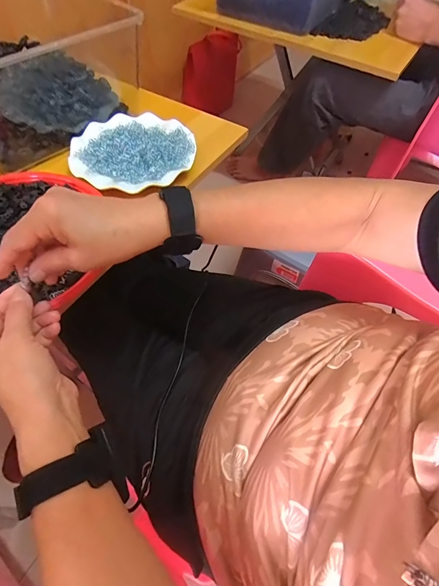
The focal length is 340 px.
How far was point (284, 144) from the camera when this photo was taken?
1.037 m

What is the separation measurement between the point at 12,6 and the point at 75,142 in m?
0.542

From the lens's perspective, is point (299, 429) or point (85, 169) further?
point (85, 169)

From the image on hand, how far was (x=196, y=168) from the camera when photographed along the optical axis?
54.3 centimetres

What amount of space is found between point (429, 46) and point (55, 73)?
81.6 centimetres

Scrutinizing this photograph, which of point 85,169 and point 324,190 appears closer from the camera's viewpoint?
point 324,190

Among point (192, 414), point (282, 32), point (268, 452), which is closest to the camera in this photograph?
point (268, 452)

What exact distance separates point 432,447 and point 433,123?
0.921 m

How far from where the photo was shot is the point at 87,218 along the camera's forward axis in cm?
27.2

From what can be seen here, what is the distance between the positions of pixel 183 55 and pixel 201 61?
8.4 centimetres

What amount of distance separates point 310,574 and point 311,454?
0.070 metres

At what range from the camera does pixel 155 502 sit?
1.211 feet

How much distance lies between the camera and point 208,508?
1.008ft

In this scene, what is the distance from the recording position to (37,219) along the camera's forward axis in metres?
0.267

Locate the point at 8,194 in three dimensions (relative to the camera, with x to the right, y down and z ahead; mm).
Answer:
(-279, -130, 450)

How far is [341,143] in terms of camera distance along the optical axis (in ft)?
4.795

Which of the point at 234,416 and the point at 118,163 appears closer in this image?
the point at 234,416

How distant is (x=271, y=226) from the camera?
32.2cm

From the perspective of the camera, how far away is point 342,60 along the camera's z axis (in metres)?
0.795

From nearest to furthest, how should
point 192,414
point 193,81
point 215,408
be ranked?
point 215,408, point 192,414, point 193,81

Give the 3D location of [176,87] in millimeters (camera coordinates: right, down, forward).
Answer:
(-174, -838, 1408)

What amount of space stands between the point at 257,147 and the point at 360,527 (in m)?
1.318

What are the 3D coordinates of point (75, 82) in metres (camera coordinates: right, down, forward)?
(-0.239, -0.349, 0.571)
